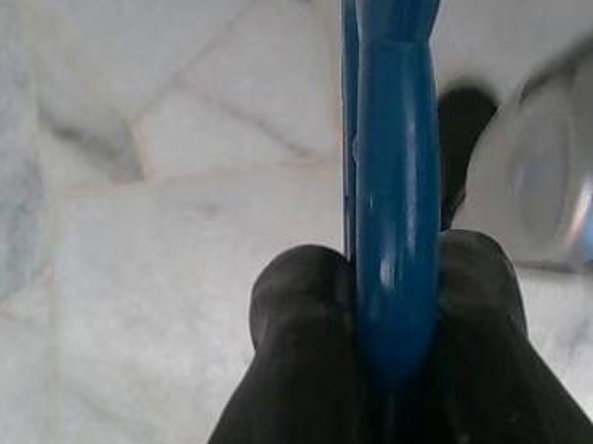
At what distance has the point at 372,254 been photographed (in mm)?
68

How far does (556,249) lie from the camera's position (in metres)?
0.26

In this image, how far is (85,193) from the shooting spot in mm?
625

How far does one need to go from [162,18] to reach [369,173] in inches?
22.25

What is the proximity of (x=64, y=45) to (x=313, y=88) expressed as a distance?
0.23m

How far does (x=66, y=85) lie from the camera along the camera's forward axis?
2.003 feet

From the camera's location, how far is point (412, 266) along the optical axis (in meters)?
0.07

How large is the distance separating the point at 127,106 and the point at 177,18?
9.2cm

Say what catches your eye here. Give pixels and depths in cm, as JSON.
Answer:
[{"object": "marble floor", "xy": [52, 263], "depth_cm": 63.9}]

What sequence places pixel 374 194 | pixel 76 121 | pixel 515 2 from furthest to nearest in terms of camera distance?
1. pixel 76 121
2. pixel 515 2
3. pixel 374 194

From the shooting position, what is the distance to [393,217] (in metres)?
0.07

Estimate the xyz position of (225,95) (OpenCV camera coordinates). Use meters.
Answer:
(-0.063, -0.115, 0.595)

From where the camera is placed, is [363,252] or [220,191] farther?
[220,191]

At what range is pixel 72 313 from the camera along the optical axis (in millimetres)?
643

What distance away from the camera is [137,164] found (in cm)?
61.5

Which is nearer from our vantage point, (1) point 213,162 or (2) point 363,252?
(2) point 363,252

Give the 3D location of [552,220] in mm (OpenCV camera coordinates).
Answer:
(105, -1, 259)

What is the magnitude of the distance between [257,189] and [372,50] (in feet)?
1.75
